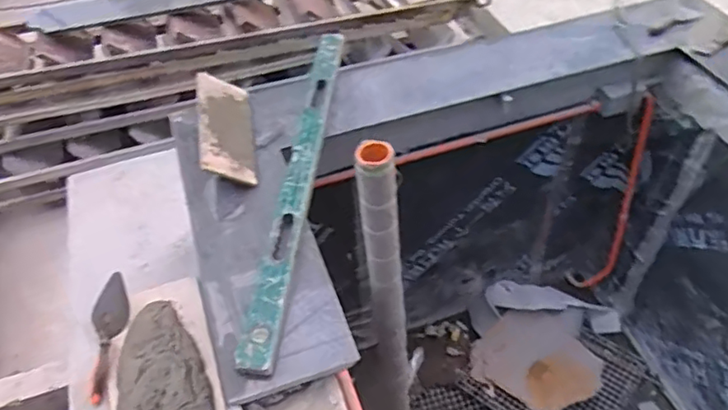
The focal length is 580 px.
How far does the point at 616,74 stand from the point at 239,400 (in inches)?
51.92

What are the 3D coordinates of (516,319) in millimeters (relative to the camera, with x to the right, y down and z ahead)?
(596, 445, 2249)

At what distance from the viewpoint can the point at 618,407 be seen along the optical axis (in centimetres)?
206.0

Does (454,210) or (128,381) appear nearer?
(128,381)

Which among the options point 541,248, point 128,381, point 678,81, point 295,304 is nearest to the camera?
point 295,304

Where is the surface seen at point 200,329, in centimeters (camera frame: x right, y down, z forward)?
(-43.6, 33.3, 154.0)

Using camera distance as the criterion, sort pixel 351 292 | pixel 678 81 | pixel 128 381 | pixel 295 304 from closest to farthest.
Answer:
pixel 295 304 → pixel 128 381 → pixel 678 81 → pixel 351 292

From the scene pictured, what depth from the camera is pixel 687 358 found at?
6.457ft

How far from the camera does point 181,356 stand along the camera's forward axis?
1468mm

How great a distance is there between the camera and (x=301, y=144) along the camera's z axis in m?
1.316

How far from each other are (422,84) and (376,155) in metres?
0.554

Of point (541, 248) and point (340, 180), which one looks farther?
point (541, 248)

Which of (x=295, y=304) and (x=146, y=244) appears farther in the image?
(x=146, y=244)

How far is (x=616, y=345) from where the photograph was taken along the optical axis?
2272 millimetres

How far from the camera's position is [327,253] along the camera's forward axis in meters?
1.793

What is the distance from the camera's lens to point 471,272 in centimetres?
216.4

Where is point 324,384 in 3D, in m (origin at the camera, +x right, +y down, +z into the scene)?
(-0.066, 0.306, 0.980)

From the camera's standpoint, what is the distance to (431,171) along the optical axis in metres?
1.662

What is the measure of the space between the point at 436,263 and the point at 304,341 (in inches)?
43.32

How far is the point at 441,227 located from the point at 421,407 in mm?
681

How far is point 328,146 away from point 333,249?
46.1 cm

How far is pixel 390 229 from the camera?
1.092 m

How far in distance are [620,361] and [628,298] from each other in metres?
0.245
